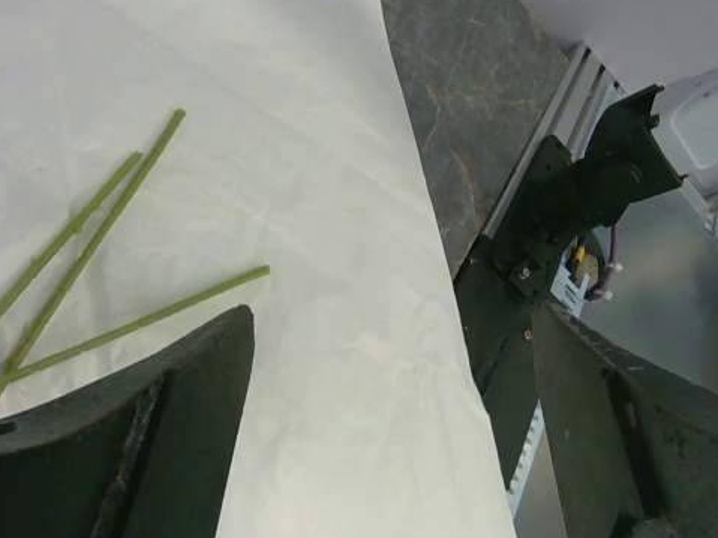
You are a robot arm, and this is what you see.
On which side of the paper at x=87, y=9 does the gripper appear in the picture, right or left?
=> right
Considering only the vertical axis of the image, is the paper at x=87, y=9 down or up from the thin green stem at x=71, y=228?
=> up
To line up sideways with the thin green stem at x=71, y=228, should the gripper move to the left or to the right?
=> left
